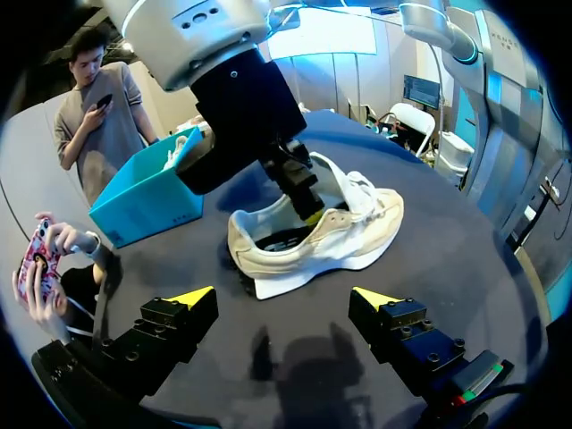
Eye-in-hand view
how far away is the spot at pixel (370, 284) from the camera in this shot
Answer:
24.1 centimeters
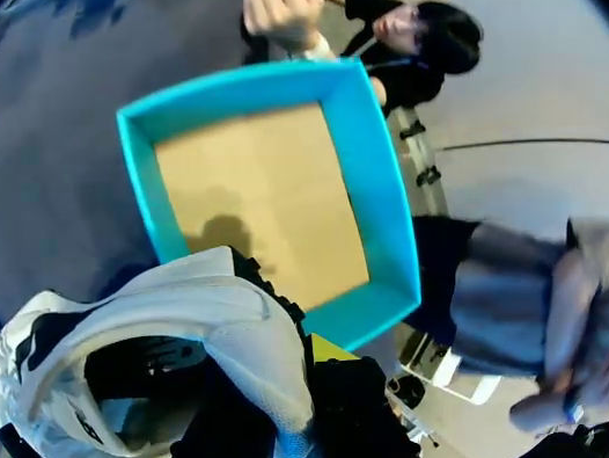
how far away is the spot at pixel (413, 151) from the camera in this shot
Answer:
148.6 centimeters
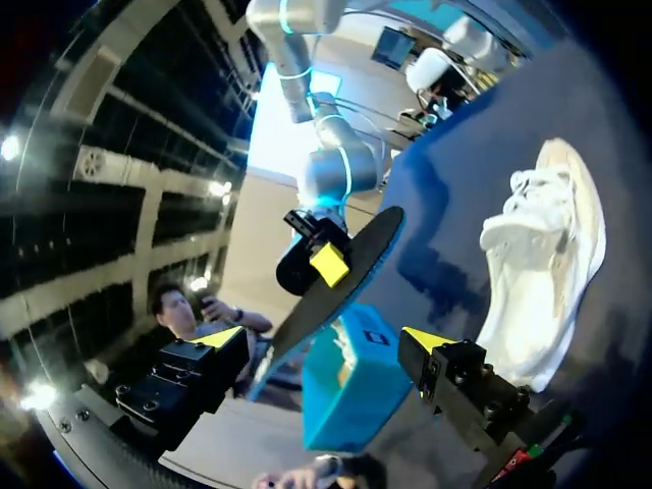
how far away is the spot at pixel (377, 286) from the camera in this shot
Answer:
70.8 centimeters
